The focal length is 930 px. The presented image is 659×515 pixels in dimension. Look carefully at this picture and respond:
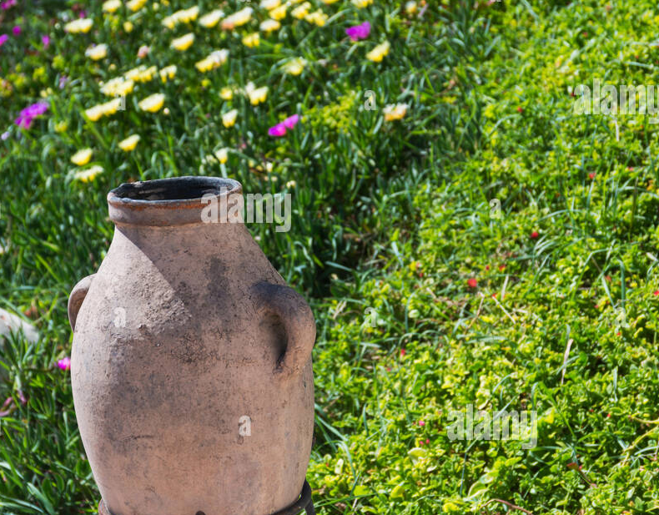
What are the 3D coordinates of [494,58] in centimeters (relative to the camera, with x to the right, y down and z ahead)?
(78, -95, 454)

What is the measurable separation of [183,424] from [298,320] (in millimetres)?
335

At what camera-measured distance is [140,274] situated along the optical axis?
2.06 meters

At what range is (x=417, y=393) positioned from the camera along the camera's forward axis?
319 centimetres

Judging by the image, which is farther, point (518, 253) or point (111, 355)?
point (518, 253)

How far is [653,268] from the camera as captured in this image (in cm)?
324

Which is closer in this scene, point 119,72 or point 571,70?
point 571,70

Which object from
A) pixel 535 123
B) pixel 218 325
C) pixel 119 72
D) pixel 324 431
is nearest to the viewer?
pixel 218 325

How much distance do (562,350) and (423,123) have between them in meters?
1.41

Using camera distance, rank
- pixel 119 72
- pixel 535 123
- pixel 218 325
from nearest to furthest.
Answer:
pixel 218 325
pixel 535 123
pixel 119 72

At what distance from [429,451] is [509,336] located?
1.76 feet

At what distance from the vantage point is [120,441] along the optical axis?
2.05m

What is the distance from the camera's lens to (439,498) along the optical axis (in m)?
2.86

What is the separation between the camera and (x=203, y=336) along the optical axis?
6.57 feet

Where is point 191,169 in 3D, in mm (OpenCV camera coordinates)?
(-646, -414, 4331)

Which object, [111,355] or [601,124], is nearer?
[111,355]

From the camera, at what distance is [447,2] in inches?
197

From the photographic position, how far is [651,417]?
2.90m

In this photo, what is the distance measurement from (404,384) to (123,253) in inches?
57.0

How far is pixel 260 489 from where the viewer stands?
7.02 ft

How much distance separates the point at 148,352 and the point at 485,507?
49.1 inches

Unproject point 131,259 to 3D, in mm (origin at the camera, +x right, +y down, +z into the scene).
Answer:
(-448, 4, 2086)

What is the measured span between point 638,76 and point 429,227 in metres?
1.10
